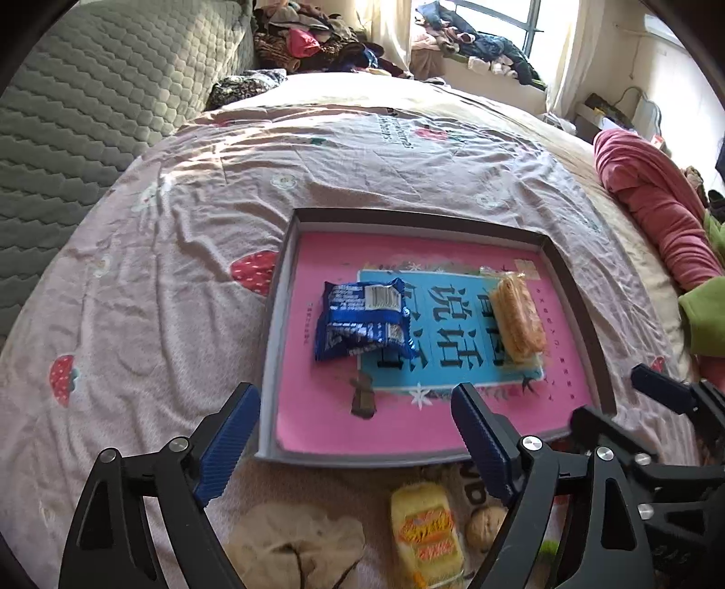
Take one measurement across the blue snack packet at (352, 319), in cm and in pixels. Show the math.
Actual size ~ 7.1 cm
Edge pixels: (318, 320), (409, 318)
Apparent size = sqrt((409 - 318)**2 + (320 - 318)**2) = 91 px
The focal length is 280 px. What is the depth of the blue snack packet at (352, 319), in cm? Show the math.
Depth = focal length * actual size / apparent size = 280 * 7.1 / 91 = 21.8 cm
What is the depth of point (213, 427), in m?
0.08
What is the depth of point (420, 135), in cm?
46.7
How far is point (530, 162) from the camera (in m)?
0.47
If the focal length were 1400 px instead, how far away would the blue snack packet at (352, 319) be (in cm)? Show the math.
Depth = focal length * actual size / apparent size = 1400 * 7.1 / 91 = 109.2 cm
